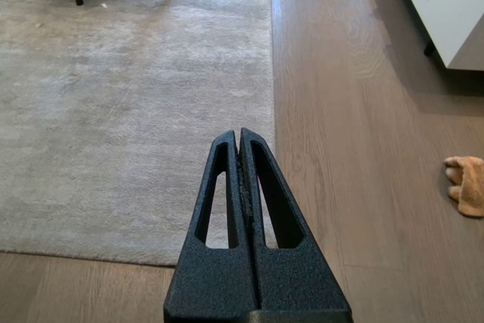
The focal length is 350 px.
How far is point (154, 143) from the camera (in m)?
0.938
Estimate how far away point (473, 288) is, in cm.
71.3
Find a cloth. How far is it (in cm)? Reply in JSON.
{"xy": [470, 185], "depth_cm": 78.5}
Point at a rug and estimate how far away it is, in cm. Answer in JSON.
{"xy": [78, 110], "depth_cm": 101.0}
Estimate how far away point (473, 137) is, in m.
0.962
